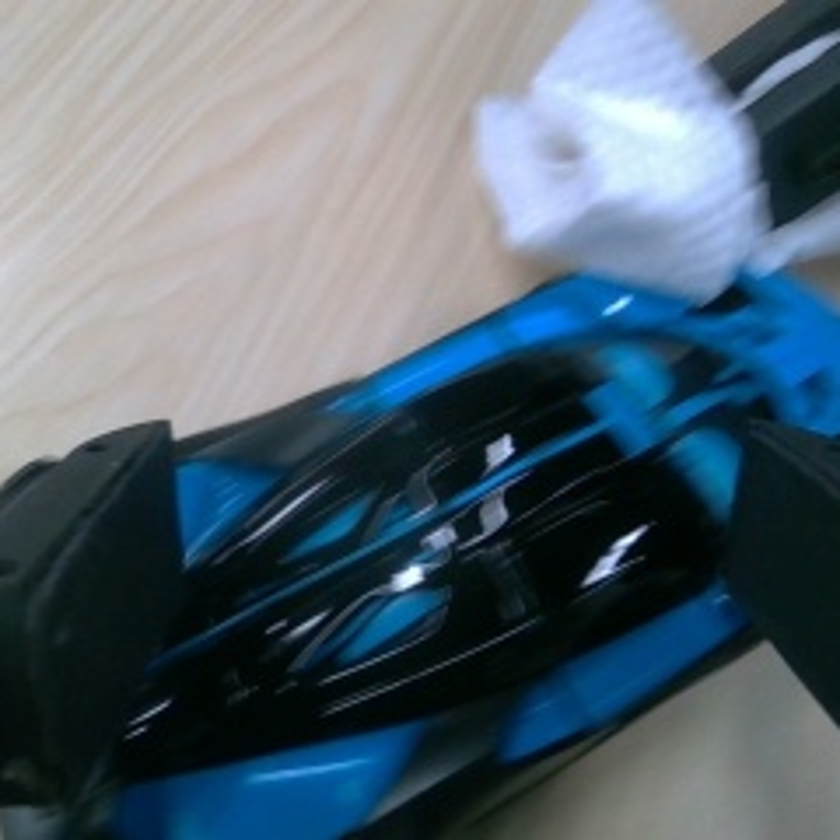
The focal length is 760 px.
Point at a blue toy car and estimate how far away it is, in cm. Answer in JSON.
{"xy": [456, 523], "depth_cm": 9.7}
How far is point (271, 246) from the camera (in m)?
0.17
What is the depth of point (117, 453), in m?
0.09
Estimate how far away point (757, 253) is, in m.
0.14
